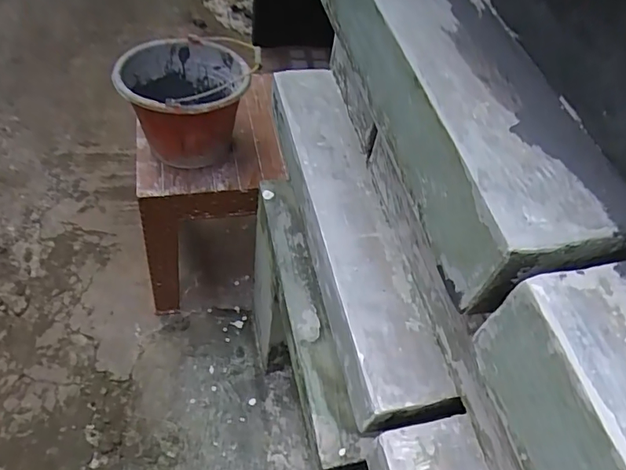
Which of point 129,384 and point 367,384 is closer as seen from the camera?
point 367,384

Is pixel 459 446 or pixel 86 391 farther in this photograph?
pixel 86 391

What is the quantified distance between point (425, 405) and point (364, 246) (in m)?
0.191

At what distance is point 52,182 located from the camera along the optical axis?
1600mm

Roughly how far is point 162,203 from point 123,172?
0.656 m

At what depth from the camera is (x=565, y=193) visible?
27.4 centimetres

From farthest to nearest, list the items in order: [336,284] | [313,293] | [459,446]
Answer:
[313,293] → [336,284] → [459,446]

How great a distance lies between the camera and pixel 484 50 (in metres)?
0.358

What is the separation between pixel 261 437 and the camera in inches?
47.14

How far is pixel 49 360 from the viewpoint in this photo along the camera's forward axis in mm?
1280

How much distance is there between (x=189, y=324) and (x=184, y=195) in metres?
0.431

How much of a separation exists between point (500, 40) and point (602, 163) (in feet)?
0.415

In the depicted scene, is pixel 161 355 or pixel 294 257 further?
pixel 161 355

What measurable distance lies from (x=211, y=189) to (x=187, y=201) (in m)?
0.066

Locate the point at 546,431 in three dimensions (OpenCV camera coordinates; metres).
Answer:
(0.109, 0.092, 0.231)

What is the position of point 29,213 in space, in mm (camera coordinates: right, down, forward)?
(-870, -66, 1523)

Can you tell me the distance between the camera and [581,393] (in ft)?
0.685

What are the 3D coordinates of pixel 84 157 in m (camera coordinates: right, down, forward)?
(-0.773, -0.262, 1.679)

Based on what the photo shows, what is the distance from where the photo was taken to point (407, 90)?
34.9cm

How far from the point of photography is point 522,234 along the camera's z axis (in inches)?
9.90

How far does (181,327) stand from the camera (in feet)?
4.434

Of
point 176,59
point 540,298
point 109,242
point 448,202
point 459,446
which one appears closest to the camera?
point 540,298

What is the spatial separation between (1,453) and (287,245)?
863mm
